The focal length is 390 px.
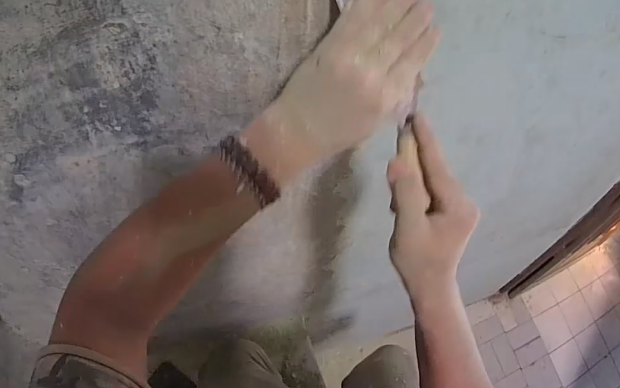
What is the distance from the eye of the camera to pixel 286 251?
600mm

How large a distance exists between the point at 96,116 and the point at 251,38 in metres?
0.143

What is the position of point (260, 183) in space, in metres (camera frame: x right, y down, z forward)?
(-0.035, -0.007, 0.275)

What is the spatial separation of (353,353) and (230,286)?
3.443 feet

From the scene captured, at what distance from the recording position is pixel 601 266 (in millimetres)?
1896

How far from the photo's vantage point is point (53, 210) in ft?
1.172

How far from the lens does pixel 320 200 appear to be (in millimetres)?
502

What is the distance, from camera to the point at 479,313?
1705mm

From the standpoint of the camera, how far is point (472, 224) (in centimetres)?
27.5

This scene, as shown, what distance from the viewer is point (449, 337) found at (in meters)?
0.300

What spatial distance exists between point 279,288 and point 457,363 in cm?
46.7

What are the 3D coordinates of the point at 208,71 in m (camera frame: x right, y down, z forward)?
(-0.081, -0.096, 0.293)

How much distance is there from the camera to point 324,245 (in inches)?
24.21

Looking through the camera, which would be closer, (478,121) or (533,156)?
(478,121)

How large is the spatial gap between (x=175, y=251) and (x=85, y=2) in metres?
0.183

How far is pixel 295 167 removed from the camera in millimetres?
284

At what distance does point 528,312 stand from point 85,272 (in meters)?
2.009

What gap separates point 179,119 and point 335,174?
8.32 inches

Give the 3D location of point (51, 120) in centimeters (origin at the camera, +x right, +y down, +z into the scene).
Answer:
(-21.6, -5.9, 27.2)
